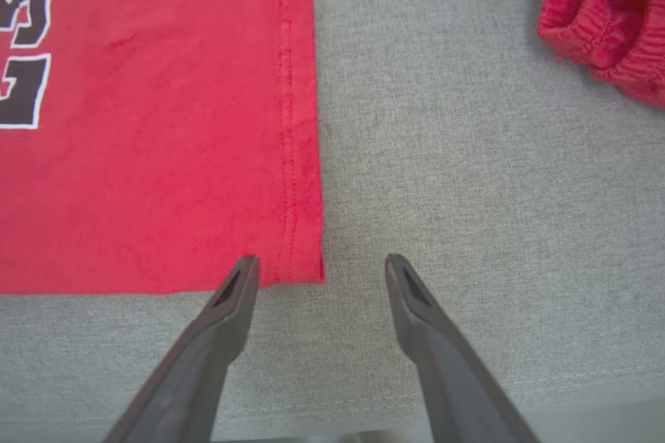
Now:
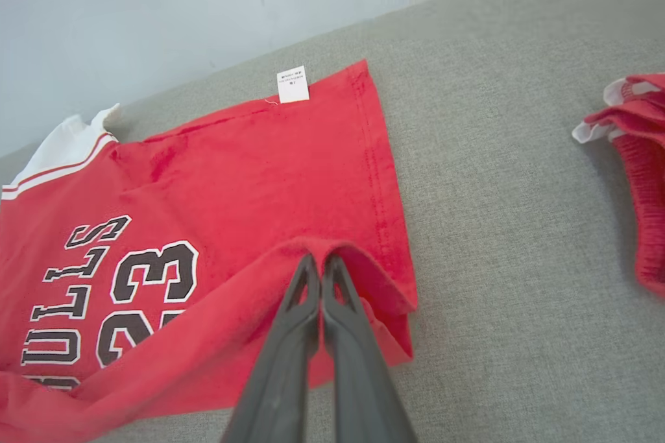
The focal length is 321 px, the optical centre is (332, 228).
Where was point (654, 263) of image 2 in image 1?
[557, 17]
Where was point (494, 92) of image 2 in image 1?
out of view
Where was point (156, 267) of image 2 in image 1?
[4, 14]
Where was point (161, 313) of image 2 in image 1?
[6, 61]
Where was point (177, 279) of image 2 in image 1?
[28, 23]
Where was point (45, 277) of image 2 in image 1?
out of view
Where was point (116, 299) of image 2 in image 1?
out of view
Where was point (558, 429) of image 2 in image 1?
[438, 175]
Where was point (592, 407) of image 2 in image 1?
[474, 156]
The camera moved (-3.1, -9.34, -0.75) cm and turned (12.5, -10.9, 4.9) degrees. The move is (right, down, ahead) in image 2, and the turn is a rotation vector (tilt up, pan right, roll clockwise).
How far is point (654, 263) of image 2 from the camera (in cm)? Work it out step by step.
Match in image 1: (557, 17)
Lens distortion: too large to triangulate
Depth ≈ 14.7 cm
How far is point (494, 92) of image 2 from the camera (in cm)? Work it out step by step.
Match in image 1: out of view, so can't triangulate
Depth ≈ 23.1 cm
